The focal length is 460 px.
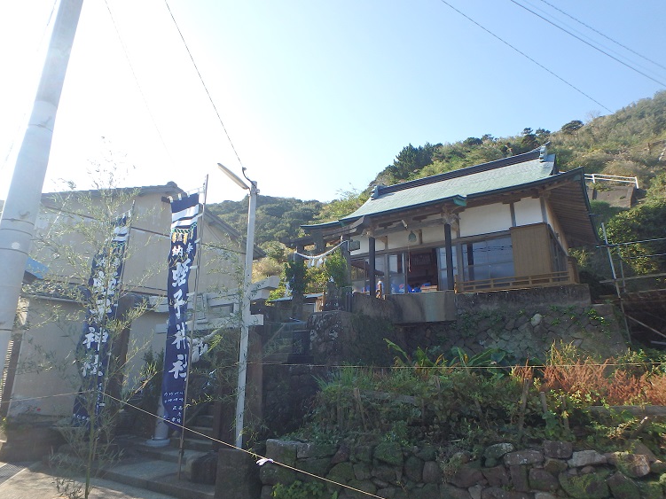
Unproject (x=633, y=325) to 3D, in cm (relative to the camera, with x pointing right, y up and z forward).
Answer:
(947, -240, 1440)

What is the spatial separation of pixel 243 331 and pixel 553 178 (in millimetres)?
10315

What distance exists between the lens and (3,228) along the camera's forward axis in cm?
434

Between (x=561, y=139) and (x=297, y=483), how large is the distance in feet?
163

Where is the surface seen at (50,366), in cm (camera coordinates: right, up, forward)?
(-444, -184, 732)

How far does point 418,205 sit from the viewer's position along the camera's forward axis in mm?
15174

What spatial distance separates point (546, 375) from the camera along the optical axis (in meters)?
7.48

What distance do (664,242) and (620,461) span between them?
19.6 meters

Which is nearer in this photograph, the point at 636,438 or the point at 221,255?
the point at 636,438

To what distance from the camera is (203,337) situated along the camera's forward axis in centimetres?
994

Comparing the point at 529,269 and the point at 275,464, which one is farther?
the point at 529,269

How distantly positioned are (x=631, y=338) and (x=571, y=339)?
135 inches

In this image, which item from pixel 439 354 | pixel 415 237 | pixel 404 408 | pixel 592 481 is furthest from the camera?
pixel 415 237

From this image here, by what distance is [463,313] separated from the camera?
1369 cm

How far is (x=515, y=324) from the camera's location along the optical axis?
12.8m

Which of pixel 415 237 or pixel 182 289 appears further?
pixel 415 237

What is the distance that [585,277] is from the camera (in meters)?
19.7

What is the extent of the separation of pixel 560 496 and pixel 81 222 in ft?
25.2

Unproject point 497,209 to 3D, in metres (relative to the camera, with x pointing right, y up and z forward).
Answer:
(5.69, 1.37, 15.86)

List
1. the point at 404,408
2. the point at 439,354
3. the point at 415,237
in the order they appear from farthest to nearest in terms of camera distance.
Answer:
the point at 415,237 → the point at 439,354 → the point at 404,408

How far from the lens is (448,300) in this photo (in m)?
13.8

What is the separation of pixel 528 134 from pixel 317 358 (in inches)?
1698

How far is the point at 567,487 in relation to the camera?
609 centimetres
